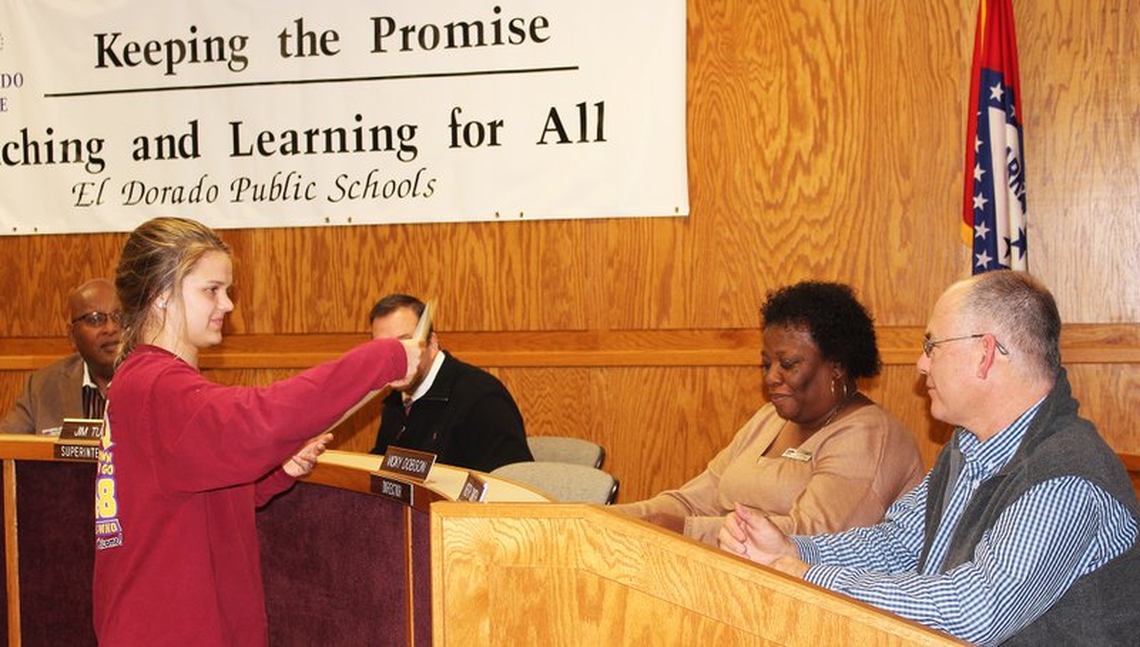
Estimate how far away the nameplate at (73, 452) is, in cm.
315.6
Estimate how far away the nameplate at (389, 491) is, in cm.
242.8
